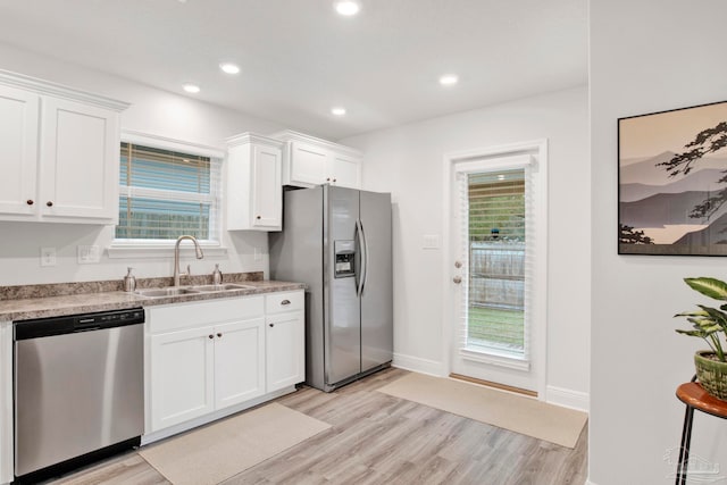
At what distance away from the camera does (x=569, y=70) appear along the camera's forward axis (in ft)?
9.60

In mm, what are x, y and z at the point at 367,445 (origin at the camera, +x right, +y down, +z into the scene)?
(26, 1332, 2590)

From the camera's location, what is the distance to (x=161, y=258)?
3.27 meters

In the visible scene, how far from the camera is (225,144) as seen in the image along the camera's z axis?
3.72 m

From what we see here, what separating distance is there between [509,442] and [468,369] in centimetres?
123

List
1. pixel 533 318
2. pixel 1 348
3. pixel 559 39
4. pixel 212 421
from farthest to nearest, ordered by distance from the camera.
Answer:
pixel 533 318 → pixel 212 421 → pixel 559 39 → pixel 1 348

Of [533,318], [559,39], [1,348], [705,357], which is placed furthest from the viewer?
[533,318]

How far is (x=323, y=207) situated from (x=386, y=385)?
1762 mm

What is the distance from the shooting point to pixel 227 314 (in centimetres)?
298

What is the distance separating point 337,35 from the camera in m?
2.45

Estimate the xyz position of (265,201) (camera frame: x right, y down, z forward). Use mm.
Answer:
(-907, -378, 3650)

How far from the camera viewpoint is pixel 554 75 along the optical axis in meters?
3.01

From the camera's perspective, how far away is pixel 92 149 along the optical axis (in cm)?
259

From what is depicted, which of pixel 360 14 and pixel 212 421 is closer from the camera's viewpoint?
pixel 360 14

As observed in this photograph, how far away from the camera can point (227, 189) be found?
12.2ft

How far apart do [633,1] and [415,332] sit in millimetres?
3160

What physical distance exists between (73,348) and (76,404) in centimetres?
33

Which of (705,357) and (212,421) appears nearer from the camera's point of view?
(705,357)

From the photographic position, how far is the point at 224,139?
12.2 feet

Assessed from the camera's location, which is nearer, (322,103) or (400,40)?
(400,40)

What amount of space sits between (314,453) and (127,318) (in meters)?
1.43

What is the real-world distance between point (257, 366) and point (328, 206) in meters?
1.47

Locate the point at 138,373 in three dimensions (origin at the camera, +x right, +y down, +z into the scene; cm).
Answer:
(-142, 82, 249)
